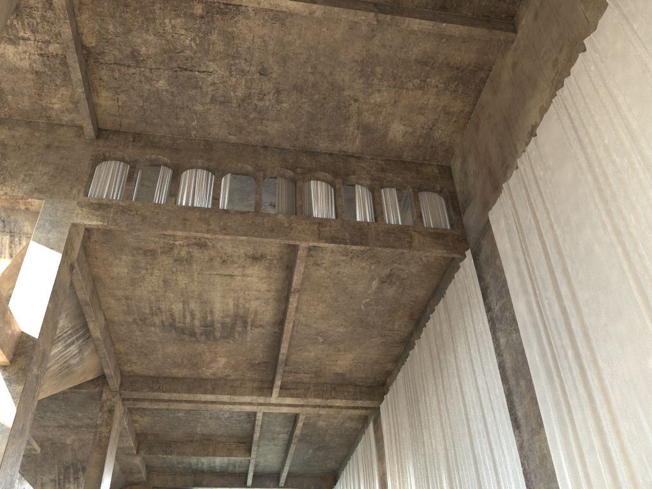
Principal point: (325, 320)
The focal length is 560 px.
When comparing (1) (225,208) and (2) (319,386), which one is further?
(2) (319,386)

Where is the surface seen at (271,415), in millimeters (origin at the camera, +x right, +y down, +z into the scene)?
(-1920, 3361, 19733)

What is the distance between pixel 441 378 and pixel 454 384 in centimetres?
76

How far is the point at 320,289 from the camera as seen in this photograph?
13604 mm

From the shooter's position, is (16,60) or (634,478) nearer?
(634,478)

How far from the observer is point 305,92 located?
11568 millimetres

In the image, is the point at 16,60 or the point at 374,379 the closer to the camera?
the point at 16,60

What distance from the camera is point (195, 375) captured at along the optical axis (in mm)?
17101

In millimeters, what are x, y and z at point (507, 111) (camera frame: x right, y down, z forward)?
(3405, -3930, 10519)

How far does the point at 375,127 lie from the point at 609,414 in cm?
810

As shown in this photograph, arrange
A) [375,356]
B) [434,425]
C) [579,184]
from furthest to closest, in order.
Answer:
[375,356]
[434,425]
[579,184]

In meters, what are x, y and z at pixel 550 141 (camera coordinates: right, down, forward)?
(3.45, -2.74, 8.60)

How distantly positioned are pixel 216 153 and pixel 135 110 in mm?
1843

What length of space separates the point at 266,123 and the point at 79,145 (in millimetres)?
3956

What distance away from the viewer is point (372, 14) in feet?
32.5

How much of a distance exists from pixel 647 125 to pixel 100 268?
10.8 m

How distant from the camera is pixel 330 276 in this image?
43.2ft

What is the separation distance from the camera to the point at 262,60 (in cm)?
1096

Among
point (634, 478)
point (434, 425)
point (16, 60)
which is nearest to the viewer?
point (634, 478)

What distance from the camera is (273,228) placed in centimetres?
1134

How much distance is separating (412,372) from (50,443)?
13329mm

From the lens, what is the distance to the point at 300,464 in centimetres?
2414

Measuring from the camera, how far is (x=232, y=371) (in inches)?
667
